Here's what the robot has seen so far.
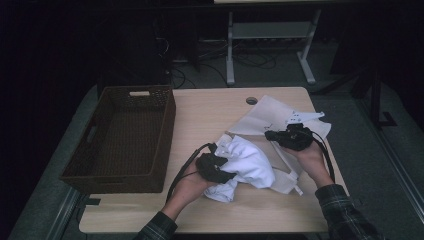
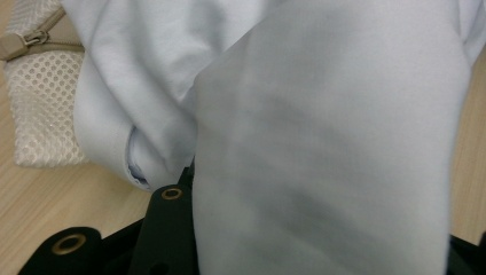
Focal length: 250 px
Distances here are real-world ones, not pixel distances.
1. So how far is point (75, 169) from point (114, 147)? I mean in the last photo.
Measured in 3D, the distance from point (75, 169) to point (114, 147) is 94 mm.
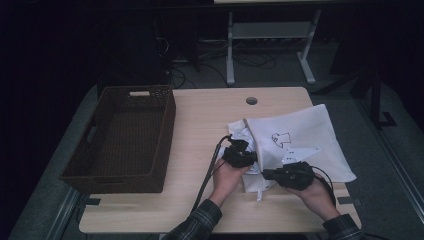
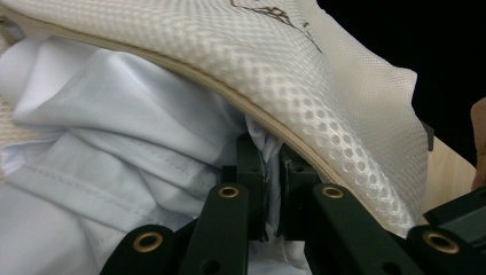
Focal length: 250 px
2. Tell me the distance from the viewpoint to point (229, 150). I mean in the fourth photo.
Point (229, 150) appears at a camera distance of 98 mm.
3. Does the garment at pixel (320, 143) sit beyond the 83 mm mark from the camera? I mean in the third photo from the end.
no
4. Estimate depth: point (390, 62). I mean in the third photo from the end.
Along the camera's viewing axis, point (390, 62) is 57 mm out.
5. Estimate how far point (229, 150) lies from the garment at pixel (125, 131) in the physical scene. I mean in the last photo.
The actual distance between the garment at pixel (125, 131) and point (229, 150) is close to 38 mm.
